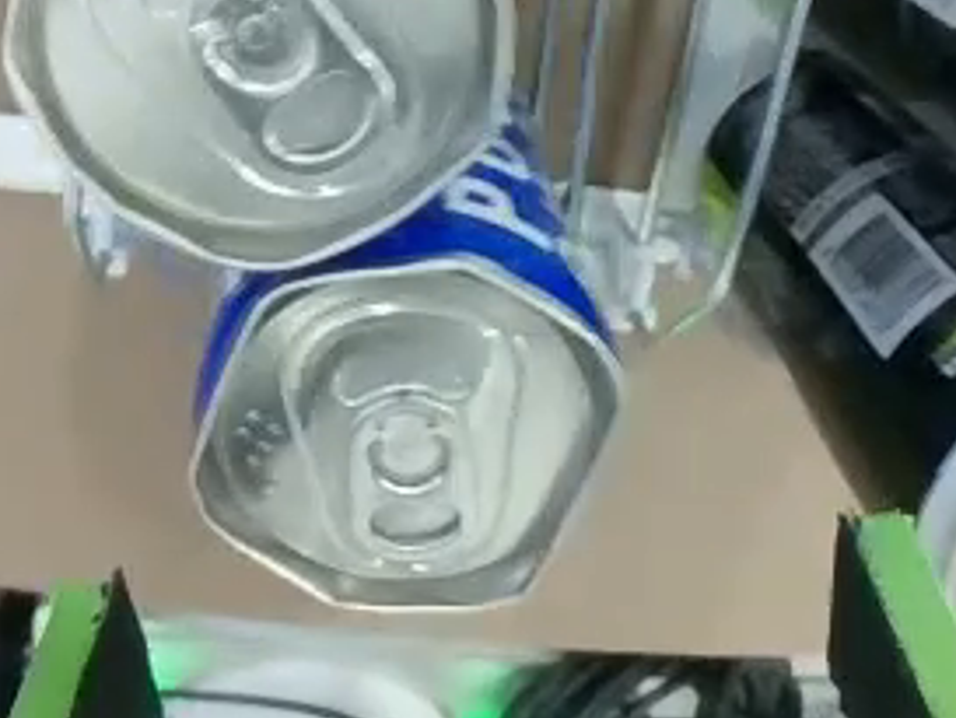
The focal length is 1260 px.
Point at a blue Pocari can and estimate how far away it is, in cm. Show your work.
Pixel: (407, 401)
Edges: (217, 529), (597, 312)
Span in pixels = sqrt((597 - 217)**2 + (529 - 312)**2) = 438 px
Real span ~ 5.3 cm
Distance = focal length * real span / span in pixels = 1260 * 5.3 / 438 = 15.2 cm
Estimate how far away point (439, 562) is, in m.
0.155
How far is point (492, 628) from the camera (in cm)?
34.3
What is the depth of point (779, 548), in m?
0.341
